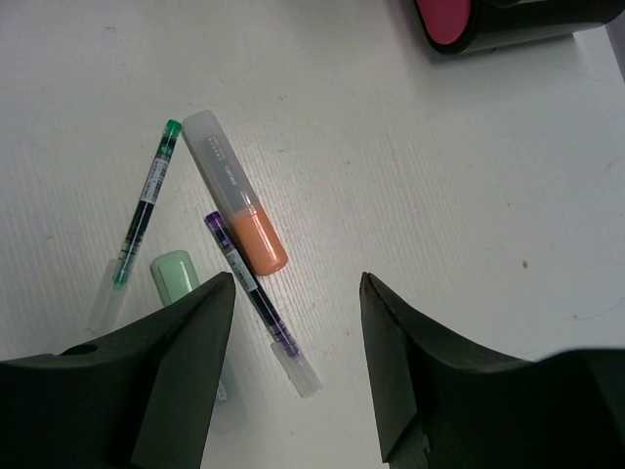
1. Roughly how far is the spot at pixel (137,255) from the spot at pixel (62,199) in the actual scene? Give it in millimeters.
Approximately 56 millimeters.
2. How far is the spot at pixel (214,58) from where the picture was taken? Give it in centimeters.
27.6 centimeters from the camera.
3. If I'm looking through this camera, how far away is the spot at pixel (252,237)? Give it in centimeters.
Roughly 25.1 centimeters.
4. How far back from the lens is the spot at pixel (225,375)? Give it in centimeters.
Roughly 24.9 centimeters from the viewpoint.
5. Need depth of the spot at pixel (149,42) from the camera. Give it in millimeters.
Estimated at 263 millimeters.
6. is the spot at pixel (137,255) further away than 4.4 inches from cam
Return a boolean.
True
